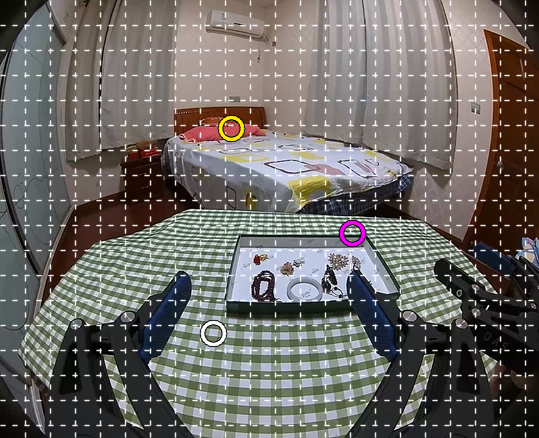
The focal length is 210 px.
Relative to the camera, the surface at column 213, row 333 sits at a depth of 30 centimeters.
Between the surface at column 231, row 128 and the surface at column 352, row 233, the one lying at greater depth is the surface at column 231, row 128.
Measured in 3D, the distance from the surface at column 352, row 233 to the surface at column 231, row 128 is 203 centimeters.
